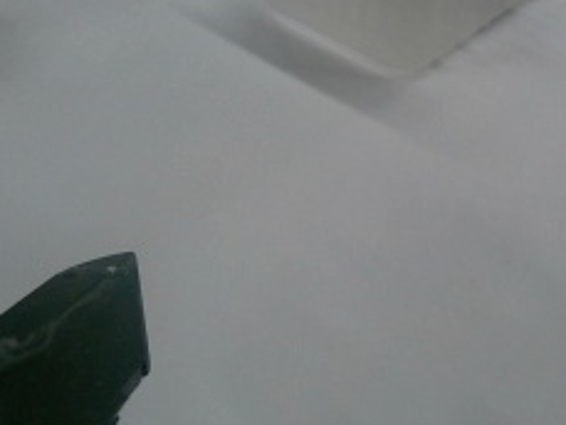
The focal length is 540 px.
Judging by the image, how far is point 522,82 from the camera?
0.285 meters

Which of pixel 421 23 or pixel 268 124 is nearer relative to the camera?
pixel 421 23

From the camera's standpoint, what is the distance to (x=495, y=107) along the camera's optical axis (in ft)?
0.903

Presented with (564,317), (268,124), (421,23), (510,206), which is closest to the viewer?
(564,317)

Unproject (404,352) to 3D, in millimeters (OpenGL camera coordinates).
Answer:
(45, -52, -194)

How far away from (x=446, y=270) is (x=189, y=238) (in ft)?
0.371

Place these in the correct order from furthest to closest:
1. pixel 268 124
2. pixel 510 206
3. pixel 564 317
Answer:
pixel 268 124, pixel 510 206, pixel 564 317

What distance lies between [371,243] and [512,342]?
0.071 meters

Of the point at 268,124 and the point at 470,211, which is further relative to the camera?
the point at 268,124

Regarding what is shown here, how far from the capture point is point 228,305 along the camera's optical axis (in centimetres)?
21.9

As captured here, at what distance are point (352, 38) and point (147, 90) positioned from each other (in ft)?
0.398

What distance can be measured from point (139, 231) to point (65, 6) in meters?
0.225

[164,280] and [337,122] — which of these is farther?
[337,122]

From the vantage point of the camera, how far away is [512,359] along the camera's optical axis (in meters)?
0.185

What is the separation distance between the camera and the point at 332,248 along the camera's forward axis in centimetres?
23.0

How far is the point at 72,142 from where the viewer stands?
0.301 meters

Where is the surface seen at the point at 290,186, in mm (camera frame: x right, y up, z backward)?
(4, 12, -257)

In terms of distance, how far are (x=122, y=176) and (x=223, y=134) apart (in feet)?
0.178

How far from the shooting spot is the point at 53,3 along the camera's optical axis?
15.90 inches

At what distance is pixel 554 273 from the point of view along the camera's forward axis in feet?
0.673

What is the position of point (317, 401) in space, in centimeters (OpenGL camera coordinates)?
(1.3, -6.7, -18.7)

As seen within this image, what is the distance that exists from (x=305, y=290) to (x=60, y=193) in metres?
0.136

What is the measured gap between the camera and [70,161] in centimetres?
29.2
